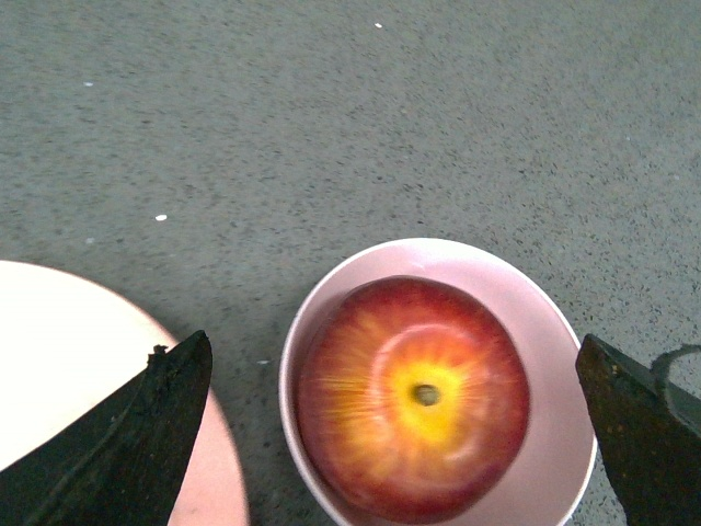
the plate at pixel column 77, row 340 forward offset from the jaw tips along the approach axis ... 5 cm
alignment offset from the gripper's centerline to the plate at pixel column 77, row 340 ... 12 cm left, 4 cm down
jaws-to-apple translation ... 1 cm right, 3 cm down, 1 cm forward
